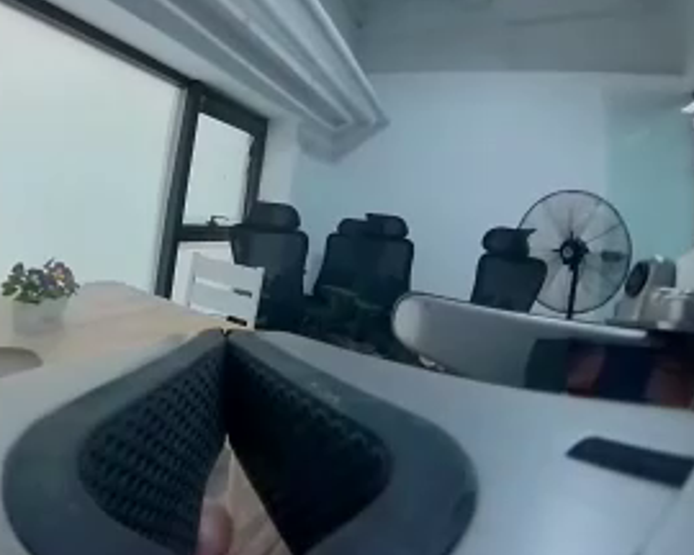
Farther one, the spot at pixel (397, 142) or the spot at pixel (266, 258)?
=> the spot at pixel (397, 142)
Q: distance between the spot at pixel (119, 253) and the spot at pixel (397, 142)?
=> around 8.6 ft
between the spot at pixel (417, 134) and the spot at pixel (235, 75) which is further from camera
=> the spot at pixel (417, 134)
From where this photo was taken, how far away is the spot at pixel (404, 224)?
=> around 9.3 ft
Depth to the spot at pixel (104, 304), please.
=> around 3.5 ft
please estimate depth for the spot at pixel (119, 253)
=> around 5.7 ft
